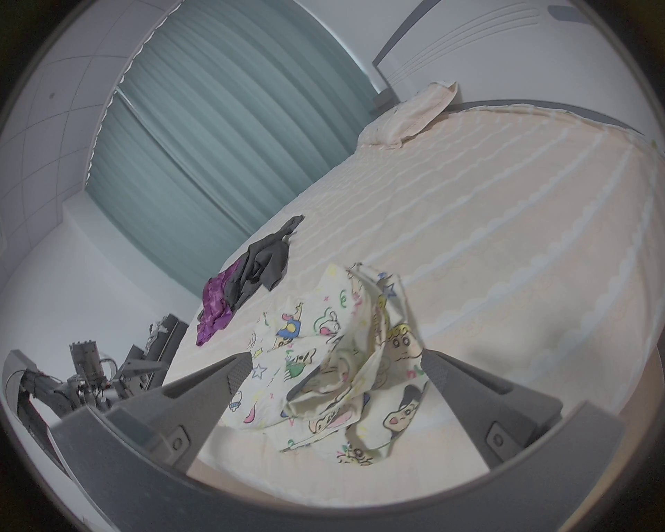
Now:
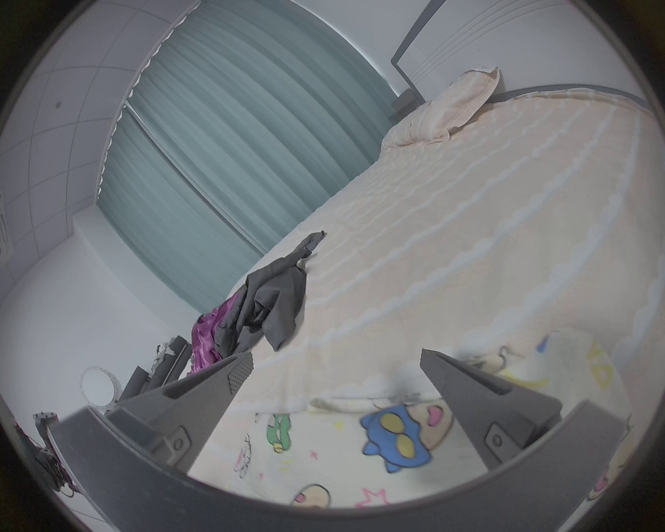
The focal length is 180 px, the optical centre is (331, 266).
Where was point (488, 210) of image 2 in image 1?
[388, 206]
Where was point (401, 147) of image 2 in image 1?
[370, 146]
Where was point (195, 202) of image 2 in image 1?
[186, 186]
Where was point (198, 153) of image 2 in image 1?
[190, 140]
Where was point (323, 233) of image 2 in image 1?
[302, 216]
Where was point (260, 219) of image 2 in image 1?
[249, 202]
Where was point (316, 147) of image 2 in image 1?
[300, 137]
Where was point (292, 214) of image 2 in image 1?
[277, 198]
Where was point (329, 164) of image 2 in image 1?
[312, 153]
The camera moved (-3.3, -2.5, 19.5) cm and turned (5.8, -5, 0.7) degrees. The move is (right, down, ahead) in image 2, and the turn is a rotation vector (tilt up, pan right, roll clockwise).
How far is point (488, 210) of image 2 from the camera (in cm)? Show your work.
In image 1: (388, 206)
Lens distortion: too large to triangulate
Estimated depth ≈ 16.4 cm
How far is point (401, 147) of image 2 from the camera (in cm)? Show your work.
In image 1: (370, 146)
Lens distortion: too large to triangulate
Estimated depth ≈ 68.6 cm
